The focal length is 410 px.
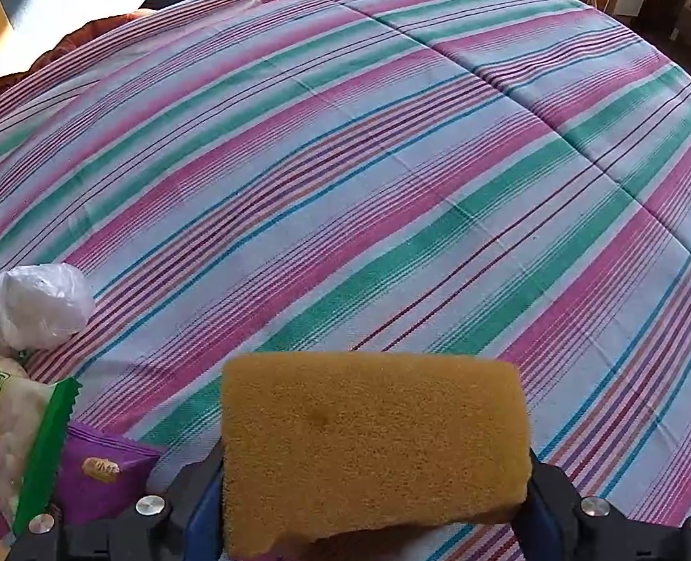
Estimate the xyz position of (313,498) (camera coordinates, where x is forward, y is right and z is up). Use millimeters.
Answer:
(80, -8, -48)

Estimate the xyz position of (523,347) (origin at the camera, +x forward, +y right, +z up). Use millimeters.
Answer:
(146, 69, -25)

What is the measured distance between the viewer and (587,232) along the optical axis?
0.172m

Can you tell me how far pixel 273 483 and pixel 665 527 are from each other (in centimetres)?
9.2

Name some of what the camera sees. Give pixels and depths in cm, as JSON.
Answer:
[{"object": "purple packet", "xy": [98, 468], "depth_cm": 10.8}, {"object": "knotted white plastic bag", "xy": [29, 311], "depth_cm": 13.9}, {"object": "yellow sponge", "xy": [374, 442], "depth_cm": 8.6}]

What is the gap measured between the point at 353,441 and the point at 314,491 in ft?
0.048

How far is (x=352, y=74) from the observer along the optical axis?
0.239 meters

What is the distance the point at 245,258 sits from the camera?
175 millimetres

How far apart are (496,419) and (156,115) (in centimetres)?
26.6

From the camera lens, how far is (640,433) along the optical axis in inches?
4.80

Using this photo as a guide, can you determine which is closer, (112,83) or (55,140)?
(55,140)

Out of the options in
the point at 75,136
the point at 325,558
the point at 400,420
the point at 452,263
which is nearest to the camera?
the point at 400,420

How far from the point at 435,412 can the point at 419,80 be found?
0.707 ft

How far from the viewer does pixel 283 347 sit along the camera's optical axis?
15.4cm

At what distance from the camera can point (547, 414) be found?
131mm

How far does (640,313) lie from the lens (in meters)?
0.149

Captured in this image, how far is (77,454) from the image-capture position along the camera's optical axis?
0.109m

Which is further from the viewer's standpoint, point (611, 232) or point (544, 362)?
point (611, 232)
